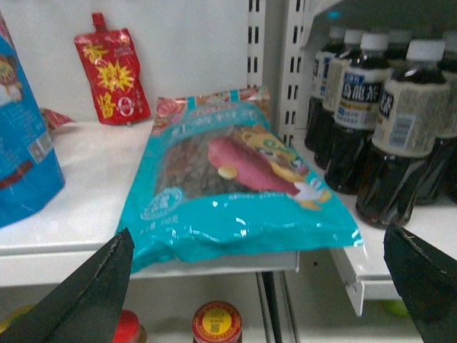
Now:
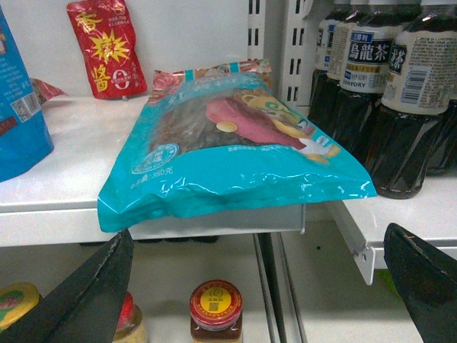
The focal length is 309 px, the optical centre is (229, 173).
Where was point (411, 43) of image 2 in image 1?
[398, 92]
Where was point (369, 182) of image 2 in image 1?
[357, 230]
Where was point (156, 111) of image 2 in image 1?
[160, 143]
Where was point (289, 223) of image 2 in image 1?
[284, 264]
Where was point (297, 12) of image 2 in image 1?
[294, 42]
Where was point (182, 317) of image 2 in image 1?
[185, 334]
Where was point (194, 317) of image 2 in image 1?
[196, 338]
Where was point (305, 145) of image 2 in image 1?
[299, 190]
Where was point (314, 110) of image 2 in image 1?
[310, 134]
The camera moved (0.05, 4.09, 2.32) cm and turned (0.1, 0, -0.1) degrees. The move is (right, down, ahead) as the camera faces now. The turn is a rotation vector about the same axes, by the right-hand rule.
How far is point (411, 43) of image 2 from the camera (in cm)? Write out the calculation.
Same point in image 1: (398, 92)
Lens distortion: small
With the camera's turn undone = (398, 92) rotated by (-0.1, 0, 0.1) degrees = (398, 93)
Parallax in y = 93 - 43 = 50 px
Pixels from centre = 93 - 173 = -80 px
Depth = (focal length · move down - pixels from centre · move ahead) / parallax = (309 · 4.09 - (-80) · 2.32) / 50 = (1263.81 - (-185.6)) / 50 = 1449.41 / 50 = 29.0 cm
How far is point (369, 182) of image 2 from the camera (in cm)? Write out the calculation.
Same point in image 1: (357, 230)
Lens distortion: small
With the camera's turn undone = (357, 230) rotated by (-0.1, 0, 0.1) degrees = (357, 231)
Parallax in y = 231 - 182 = 49 px
Pixels from centre = 231 - 173 = 58 px
Depth = (focal length · move down - pixels from centre · move ahead) / parallax = (309 · 4.09 - 58 · 2.32) / 49 = (1263.81 - 134.56) / 49 = 1129.25 / 49 = 23.0 cm
